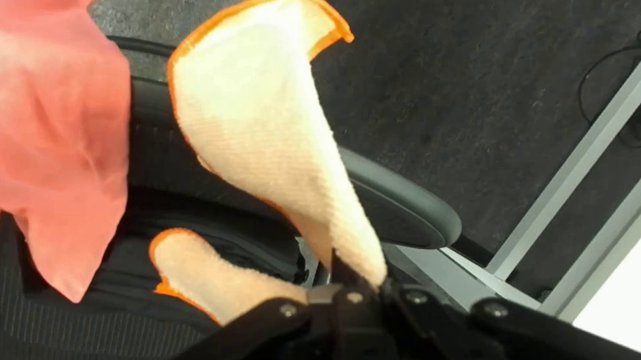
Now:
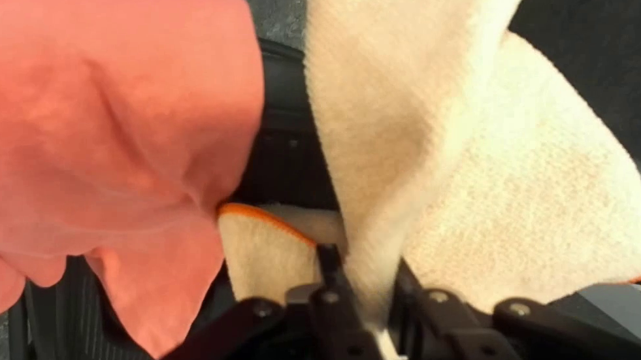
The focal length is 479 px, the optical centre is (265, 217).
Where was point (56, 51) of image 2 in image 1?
[9, 66]
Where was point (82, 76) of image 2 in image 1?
[23, 79]
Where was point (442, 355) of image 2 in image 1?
on the gripper
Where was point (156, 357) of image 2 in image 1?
[67, 295]
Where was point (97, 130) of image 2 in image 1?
[30, 111]
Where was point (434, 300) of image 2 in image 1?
on the gripper
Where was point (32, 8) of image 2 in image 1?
out of view
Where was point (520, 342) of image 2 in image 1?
on the gripper
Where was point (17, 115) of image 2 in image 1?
out of view
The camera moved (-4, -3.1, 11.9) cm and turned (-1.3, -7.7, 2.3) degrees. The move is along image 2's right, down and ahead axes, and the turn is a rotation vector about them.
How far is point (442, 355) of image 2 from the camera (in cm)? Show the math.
Match in image 1: it moves with the camera, so can't triangulate
Depth by eye ≈ 11.1 cm
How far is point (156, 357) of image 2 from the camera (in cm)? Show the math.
Match in image 1: (67, 295)
Lens distortion: small
With the camera's turn undone = (67, 295) rotated by (1.3, 7.7, -2.3) degrees = (142, 287)
Disparity in y = 287 − 357 = -70 px
Pixels from centre = 287 − 217 = 70 px
Depth = (focal length × move down − pixels from centre × move ahead) ÷ disparity = (479 × (-3.1) − 70 × 11.9) ÷ (-70) = (-1484.9 − 833) ÷ (-70) = -2317.9 ÷ (-70) = 33.1 cm
